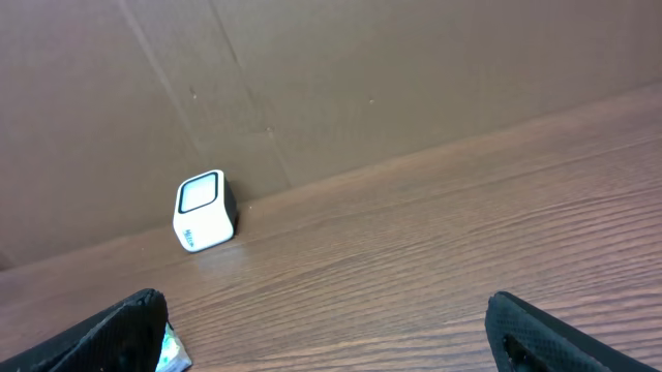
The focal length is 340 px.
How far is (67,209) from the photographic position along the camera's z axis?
2.420 feet

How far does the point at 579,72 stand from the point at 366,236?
17.52 inches

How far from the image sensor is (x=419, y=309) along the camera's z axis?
1.028 feet

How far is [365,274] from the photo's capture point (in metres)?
0.380

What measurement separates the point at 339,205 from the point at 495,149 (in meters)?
0.264

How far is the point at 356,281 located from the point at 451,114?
0.361 m

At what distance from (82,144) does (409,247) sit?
2.163 feet

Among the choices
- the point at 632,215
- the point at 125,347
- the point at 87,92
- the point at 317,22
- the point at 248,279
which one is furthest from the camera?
the point at 87,92

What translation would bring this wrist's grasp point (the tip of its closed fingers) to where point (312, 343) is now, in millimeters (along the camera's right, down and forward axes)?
(-14, 117, 225)

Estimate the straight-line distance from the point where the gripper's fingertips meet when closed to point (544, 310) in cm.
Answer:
26.0

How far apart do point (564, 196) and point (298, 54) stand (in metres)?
0.432

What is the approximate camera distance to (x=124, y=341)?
77 mm

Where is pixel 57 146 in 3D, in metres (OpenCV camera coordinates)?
(-0.543, -0.077, 0.667)

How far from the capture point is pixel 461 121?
58.7 cm

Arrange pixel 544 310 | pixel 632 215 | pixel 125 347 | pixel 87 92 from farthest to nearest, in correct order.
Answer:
1. pixel 87 92
2. pixel 632 215
3. pixel 544 310
4. pixel 125 347

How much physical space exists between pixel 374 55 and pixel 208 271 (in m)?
0.428

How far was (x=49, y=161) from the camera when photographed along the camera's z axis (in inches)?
26.98

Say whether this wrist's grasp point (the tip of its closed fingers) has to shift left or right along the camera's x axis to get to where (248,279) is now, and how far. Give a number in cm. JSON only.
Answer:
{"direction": "left", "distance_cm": 10.5}

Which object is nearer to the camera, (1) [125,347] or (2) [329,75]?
(1) [125,347]

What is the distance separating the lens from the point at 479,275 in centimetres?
32.6

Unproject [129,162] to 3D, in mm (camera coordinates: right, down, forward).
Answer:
(-399, -44, 672)

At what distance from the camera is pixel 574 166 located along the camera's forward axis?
1.388ft

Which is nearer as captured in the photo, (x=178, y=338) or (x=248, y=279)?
(x=178, y=338)

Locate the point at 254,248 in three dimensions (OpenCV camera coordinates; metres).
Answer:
(-0.111, 0.097, 0.508)

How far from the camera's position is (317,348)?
31.2cm

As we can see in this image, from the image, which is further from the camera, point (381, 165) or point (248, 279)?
point (381, 165)

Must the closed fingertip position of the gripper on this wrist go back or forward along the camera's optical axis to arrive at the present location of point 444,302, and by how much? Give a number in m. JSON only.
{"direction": "forward", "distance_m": 0.216}
